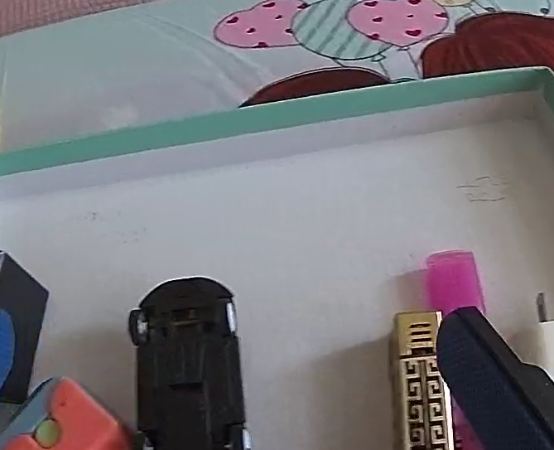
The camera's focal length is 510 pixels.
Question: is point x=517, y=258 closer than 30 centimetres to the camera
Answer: Yes.

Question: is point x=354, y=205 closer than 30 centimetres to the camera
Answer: Yes.

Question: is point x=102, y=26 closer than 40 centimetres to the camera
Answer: Yes.

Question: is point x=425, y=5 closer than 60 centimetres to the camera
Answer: Yes.

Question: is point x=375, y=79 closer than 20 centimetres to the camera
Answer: No.

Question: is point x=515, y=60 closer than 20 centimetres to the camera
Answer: No.

